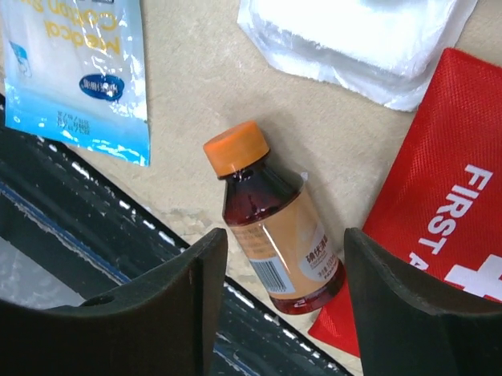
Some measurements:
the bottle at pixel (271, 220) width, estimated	1.6 inches
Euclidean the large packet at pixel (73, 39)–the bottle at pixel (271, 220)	5.3 inches
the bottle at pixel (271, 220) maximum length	3.9 inches
